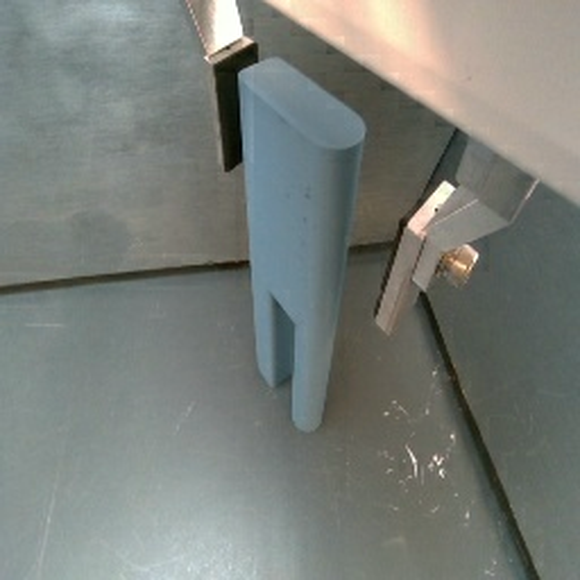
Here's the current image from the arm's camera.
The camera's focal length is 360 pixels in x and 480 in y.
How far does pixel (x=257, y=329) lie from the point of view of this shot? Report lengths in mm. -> 214
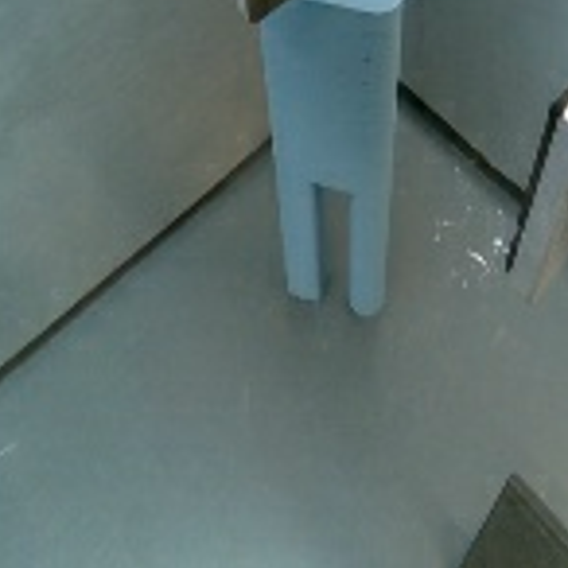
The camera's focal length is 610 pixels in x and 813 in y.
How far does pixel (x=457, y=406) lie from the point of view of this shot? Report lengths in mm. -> 300
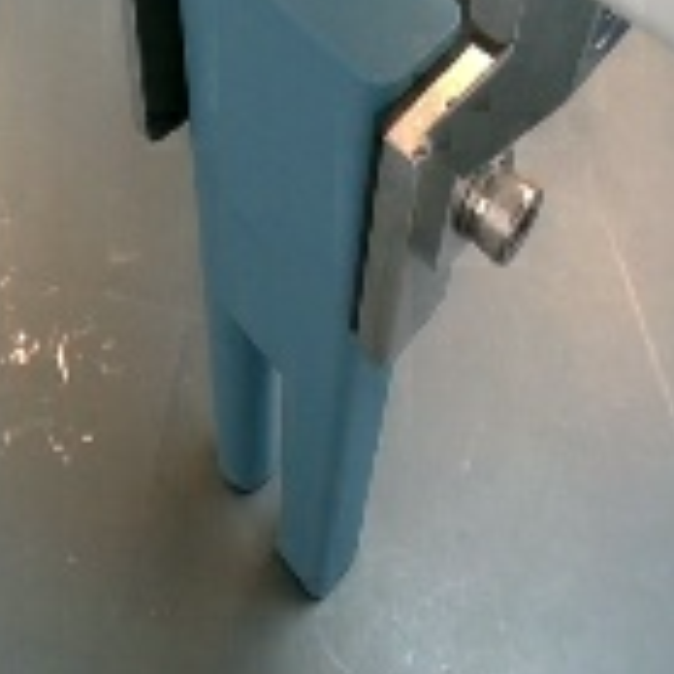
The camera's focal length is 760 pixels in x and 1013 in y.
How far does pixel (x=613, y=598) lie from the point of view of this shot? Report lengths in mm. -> 245
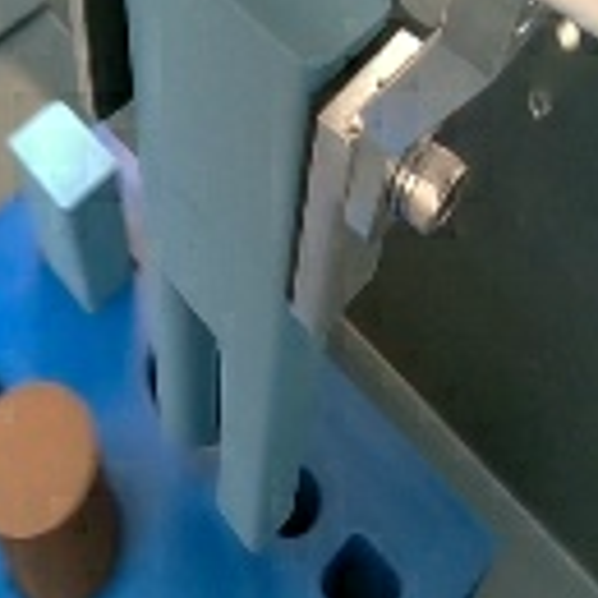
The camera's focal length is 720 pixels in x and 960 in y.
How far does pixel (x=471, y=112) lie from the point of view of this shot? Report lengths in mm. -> 289
